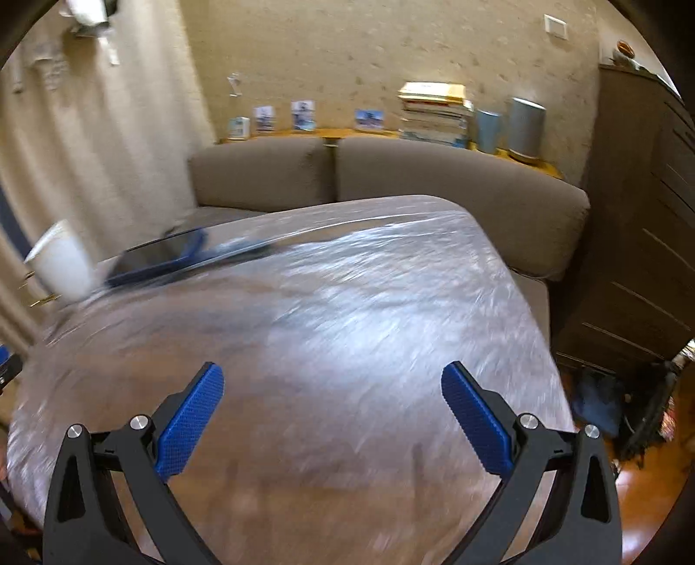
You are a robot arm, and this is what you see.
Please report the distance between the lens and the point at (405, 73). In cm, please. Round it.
about 77 cm
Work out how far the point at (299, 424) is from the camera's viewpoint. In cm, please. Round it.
about 15 cm
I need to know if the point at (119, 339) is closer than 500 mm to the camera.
yes
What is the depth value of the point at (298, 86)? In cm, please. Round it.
about 99 cm
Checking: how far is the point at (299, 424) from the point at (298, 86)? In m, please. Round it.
about 1.37 m
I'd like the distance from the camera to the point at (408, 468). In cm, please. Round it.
about 12 cm
